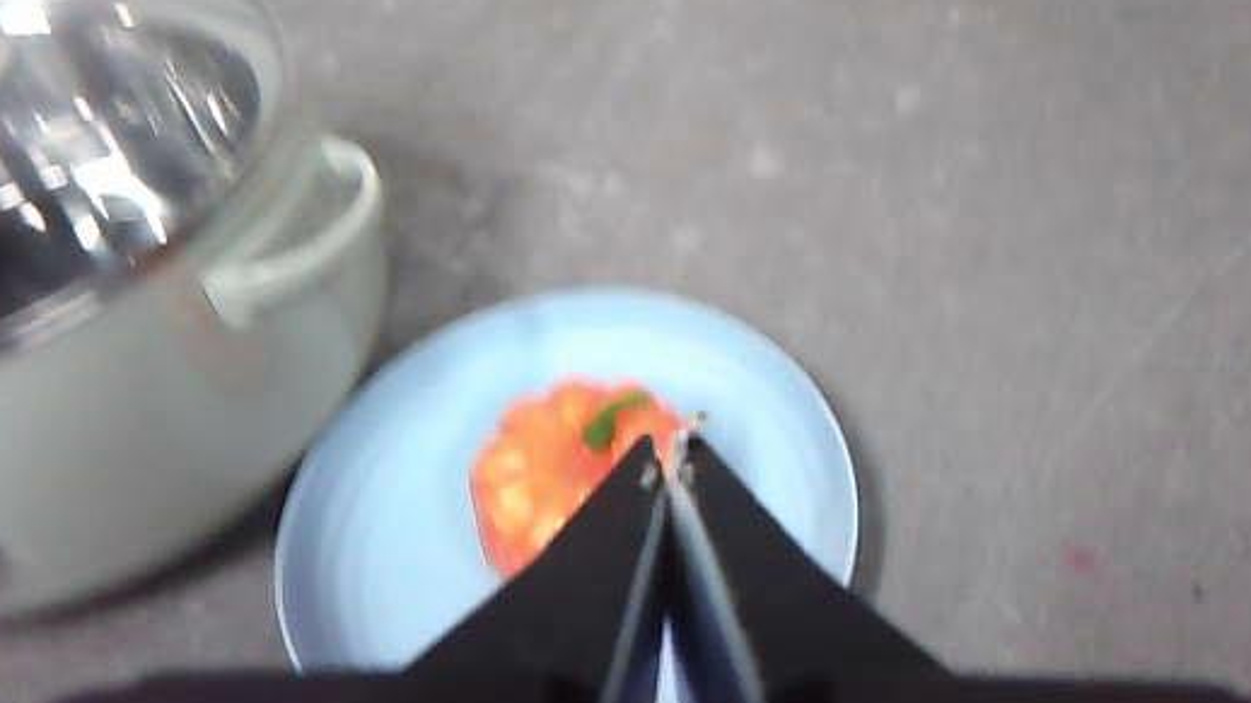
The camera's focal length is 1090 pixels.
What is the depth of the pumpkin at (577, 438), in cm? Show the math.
Actual span ~ 6.8 cm
Opposite edges: (476, 517), (643, 389)
Span in pixels = sqrt((643 - 476)**2 + (517 - 389)**2) = 210 px
Depth = focal length * actual span / span in pixels = 1090 * 6.8 / 210 = 35.3 cm
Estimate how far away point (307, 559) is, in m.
0.379
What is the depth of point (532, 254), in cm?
50.2
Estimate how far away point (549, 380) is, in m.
0.442
